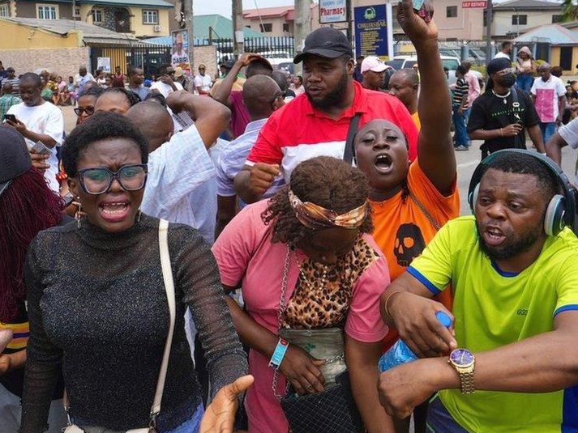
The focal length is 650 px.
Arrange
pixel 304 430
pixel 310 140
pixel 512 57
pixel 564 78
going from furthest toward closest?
pixel 564 78 → pixel 512 57 → pixel 310 140 → pixel 304 430

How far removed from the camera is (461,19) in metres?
63.3

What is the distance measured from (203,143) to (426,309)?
1.60m

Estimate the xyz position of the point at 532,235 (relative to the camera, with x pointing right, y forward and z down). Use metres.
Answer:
(0.81, 2.20, 0.06)

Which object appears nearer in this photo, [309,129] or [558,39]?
[309,129]

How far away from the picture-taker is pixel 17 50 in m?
38.9

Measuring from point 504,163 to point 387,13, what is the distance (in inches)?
429

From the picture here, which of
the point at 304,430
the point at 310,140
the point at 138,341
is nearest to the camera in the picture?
the point at 138,341

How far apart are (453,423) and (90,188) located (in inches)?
62.1

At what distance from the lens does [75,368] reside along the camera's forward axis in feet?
7.08

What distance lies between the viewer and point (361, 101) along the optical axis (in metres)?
3.82

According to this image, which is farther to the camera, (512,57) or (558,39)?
(558,39)

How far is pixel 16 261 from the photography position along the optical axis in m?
2.52

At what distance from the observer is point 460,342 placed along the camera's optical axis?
2.43 metres

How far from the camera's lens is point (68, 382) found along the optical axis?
221cm

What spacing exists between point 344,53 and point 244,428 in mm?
2213

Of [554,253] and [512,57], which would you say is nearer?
[554,253]

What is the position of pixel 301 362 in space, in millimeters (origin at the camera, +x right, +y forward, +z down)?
(47, 2565, 577)

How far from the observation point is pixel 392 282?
2.48 meters

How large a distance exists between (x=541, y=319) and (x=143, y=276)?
4.34 feet

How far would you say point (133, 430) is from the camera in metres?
2.17

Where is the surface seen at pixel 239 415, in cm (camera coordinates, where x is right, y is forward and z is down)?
(-26, 336, 103)

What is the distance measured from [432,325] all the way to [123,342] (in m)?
0.99
